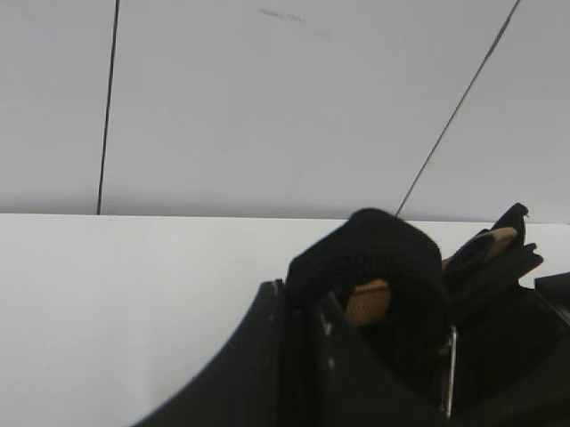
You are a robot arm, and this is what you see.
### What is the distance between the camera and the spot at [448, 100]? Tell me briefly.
Maybe 18.5 inches.

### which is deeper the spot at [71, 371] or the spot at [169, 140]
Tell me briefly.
The spot at [169, 140] is farther.

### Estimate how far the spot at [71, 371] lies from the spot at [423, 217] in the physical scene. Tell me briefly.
The distance is about 17.7 inches.

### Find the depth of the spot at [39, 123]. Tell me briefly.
Maybe 14.9 inches.

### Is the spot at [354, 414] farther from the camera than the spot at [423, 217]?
No.

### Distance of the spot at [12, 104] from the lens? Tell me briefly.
The depth is 14.3 inches.

